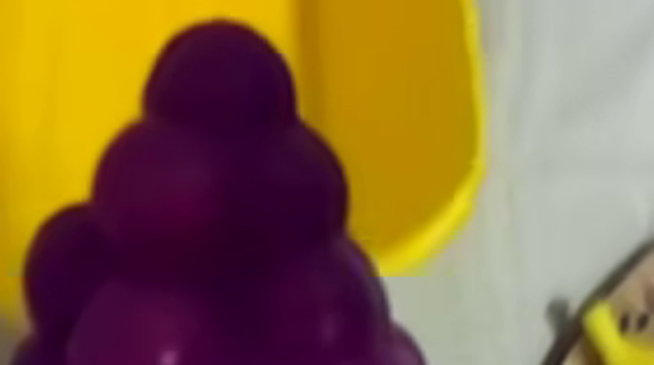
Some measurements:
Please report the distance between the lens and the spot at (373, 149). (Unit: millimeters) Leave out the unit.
339
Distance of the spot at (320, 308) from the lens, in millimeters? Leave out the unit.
107
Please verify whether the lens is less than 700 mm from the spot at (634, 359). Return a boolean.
True
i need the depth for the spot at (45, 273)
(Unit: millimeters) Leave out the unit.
113
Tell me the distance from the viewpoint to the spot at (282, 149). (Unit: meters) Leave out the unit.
0.11
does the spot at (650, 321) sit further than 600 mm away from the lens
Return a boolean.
False
